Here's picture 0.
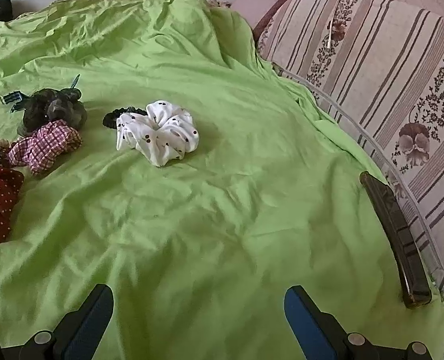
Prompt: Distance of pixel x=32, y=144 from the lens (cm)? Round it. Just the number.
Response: 21

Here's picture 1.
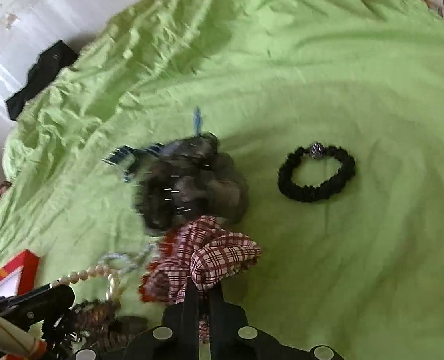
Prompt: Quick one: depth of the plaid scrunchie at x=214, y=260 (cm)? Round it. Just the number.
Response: 12

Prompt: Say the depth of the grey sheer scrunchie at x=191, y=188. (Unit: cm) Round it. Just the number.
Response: 17

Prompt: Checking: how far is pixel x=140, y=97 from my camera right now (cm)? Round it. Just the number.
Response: 43

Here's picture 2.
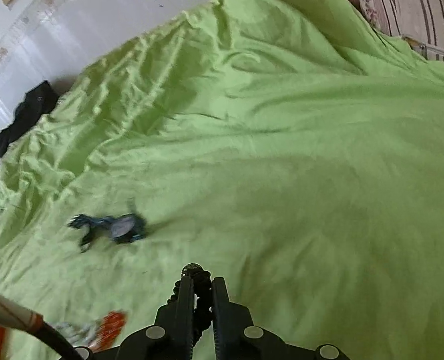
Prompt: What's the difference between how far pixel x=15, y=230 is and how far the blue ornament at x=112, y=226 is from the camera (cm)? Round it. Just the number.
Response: 18

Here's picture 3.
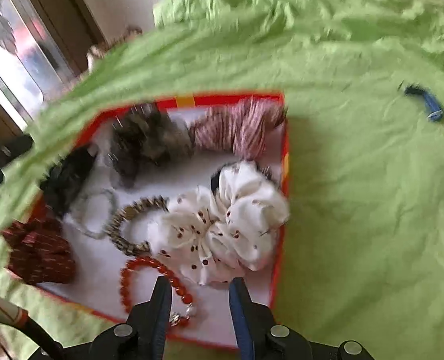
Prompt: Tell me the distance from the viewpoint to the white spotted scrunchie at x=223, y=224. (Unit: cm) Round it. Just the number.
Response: 15

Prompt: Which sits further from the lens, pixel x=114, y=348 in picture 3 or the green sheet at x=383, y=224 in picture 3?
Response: green sheet at x=383, y=224 in picture 3

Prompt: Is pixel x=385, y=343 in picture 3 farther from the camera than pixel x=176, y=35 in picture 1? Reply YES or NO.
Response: NO

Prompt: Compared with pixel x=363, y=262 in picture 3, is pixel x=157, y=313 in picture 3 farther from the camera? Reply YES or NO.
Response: NO

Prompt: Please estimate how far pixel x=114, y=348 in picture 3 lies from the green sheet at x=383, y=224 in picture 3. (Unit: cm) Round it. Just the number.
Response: 20

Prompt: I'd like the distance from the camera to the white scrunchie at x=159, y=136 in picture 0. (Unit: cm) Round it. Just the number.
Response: 23

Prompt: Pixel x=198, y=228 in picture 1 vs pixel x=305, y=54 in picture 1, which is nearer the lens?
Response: pixel x=198, y=228 in picture 1

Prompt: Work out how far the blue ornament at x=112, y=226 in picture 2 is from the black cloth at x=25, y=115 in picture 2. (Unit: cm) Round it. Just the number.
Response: 63

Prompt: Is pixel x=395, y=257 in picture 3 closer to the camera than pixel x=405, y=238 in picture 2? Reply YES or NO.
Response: NO

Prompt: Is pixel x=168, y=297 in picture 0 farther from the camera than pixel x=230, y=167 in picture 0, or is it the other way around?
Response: pixel x=230, y=167 in picture 0

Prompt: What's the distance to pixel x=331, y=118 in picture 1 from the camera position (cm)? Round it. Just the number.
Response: 21

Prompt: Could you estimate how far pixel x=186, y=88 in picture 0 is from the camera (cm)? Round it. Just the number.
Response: 42

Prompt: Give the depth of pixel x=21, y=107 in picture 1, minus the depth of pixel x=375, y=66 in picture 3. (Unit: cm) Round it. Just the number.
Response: 23

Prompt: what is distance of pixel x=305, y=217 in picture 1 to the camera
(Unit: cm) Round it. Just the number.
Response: 16

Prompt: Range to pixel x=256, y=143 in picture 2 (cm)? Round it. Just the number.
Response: 28

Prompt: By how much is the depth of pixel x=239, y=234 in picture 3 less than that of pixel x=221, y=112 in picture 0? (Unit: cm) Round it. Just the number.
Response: 22

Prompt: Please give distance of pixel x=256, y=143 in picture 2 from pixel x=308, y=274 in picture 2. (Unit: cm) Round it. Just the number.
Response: 17

